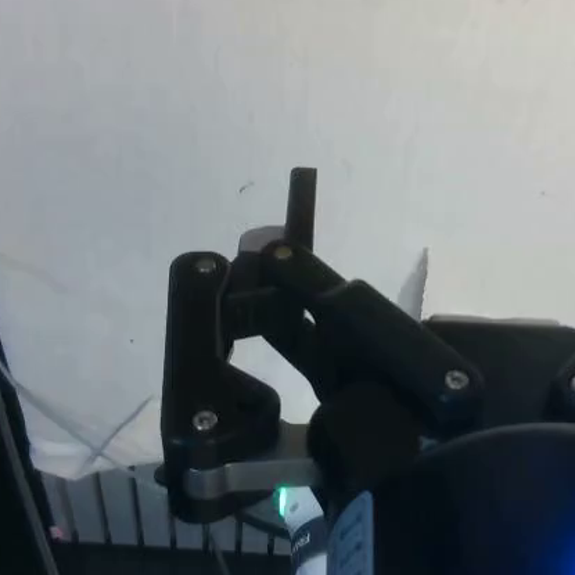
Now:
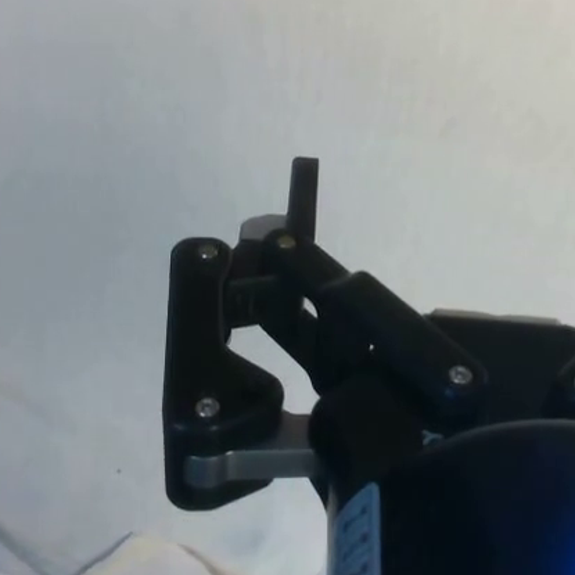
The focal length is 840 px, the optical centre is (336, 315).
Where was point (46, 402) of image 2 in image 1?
[58, 283]
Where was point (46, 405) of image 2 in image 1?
[59, 285]
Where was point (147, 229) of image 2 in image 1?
[119, 116]
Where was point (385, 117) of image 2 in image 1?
out of view
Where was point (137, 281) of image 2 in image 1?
[118, 166]
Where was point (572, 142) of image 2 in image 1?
[487, 0]
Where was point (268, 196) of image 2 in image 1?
[220, 76]
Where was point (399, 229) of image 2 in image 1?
[342, 98]
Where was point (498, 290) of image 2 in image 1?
[440, 149]
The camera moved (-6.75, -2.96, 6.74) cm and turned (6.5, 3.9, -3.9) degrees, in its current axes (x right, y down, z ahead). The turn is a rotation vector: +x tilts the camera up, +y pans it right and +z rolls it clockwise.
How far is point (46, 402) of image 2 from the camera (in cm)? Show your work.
Same point in image 1: (58, 283)
Lens distortion: small
Corrected for the turn = (58, 283) rotated by (-6.5, -3.9, 3.9) degrees = (-8, 357)
Disparity in x = -8 − 46 = -54 px
Pixels from centre = -8 − 336 = -344 px
Depth = (focal length × move right − pixels from centre × move ahead) ÷ disparity = (840 × (-6.75) − (-344) × 6.74) ÷ (-54) = (-5670 − (-2318.56)) ÷ (-54) = -3351.44 ÷ (-54) = 62.1 cm
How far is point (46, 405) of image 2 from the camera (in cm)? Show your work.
Same point in image 1: (59, 285)
Lens distortion: small
Corrected for the turn = (59, 285) rotated by (-6.5, -3.9, 3.9) degrees = (-7, 360)
Disparity in x = -7 − 46 = -53 px
Pixels from centre = -7 − 336 = -343 px
Depth = (focal length × move right − pixels from centre × move ahead) ÷ disparity = (840 × (-6.75) − (-343) × 6.74) ÷ (-53) = (-5670 − (-2311.82)) ÷ (-53) = -3358.18 ÷ (-53) = 63.4 cm
